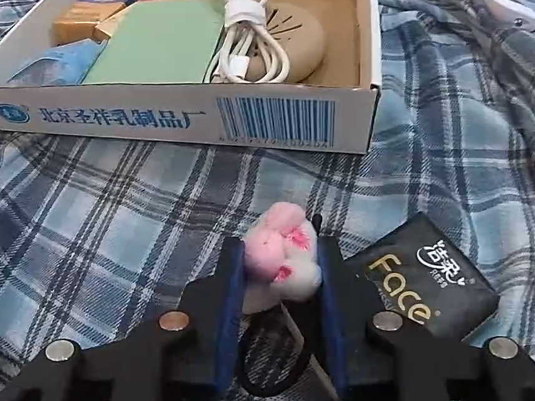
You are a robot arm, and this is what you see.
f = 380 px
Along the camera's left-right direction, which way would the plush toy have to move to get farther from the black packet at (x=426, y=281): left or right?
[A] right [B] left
[B] left

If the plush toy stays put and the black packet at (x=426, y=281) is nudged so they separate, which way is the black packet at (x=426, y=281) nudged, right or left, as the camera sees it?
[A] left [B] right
[B] right

